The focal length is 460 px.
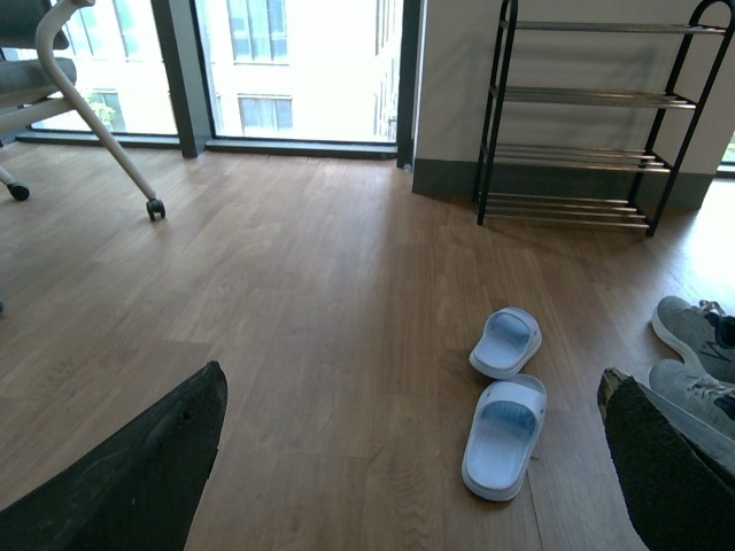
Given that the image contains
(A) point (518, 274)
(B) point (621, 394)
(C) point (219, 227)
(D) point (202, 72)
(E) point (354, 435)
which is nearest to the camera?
(B) point (621, 394)

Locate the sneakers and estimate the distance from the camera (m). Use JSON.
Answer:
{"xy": [694, 336], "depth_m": 0.828}

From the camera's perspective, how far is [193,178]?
1.68 meters

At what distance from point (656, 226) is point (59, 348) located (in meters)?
1.44

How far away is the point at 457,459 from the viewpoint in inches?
25.88

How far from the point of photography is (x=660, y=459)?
0.08 meters

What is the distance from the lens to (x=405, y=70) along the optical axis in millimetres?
1537

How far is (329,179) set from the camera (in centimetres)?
162.1

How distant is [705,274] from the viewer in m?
1.05

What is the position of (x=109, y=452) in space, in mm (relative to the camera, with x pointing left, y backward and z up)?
(40, -70, -27)

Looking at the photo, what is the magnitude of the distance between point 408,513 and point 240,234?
907 millimetres

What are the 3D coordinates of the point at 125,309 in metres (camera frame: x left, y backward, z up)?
(0.517, -0.974, -0.059)

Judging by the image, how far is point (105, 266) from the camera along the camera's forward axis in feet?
3.74

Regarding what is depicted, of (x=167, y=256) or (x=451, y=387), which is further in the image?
(x=167, y=256)

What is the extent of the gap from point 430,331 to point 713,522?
82.8 cm

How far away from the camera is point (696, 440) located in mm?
74

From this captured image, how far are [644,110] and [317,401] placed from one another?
1181mm

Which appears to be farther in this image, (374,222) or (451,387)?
(374,222)
